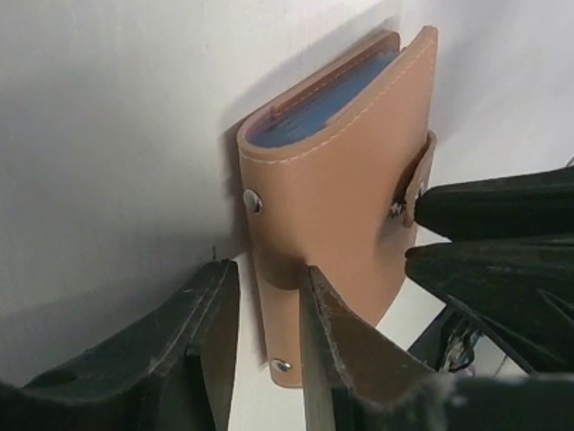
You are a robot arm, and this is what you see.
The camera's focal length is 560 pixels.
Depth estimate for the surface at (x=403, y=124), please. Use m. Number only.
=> 0.163
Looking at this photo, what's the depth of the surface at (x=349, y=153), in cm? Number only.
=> 14.3
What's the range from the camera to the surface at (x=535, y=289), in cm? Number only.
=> 16.0
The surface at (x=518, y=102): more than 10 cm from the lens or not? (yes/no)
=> yes
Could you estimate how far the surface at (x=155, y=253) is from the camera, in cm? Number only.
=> 12.9
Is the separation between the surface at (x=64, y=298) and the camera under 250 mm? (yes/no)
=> yes
